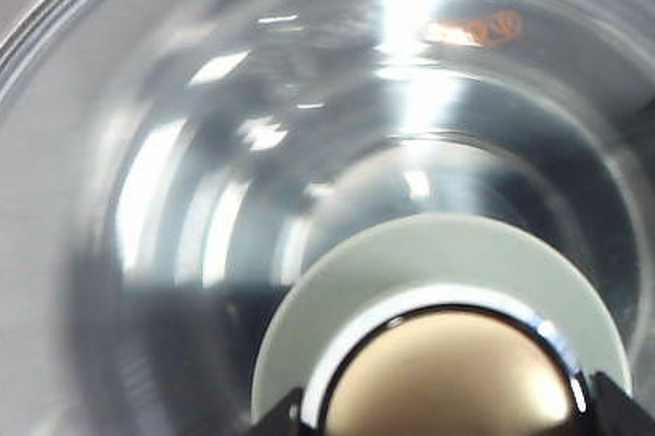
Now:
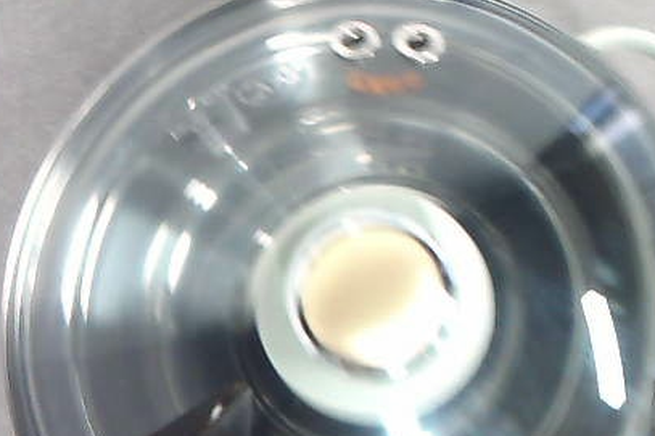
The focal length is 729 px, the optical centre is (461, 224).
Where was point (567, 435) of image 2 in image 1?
hidden
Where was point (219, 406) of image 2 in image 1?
on the gripper
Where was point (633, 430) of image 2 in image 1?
out of view
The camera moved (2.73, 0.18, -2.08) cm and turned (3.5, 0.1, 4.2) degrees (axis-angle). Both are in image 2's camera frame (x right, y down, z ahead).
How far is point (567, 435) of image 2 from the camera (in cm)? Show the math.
In image 1: hidden, so can't triangulate
Estimated depth ≈ 32.6 cm
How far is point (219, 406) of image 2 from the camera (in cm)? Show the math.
In image 1: it moves with the camera, so can't triangulate
Estimated depth ≈ 11.4 cm
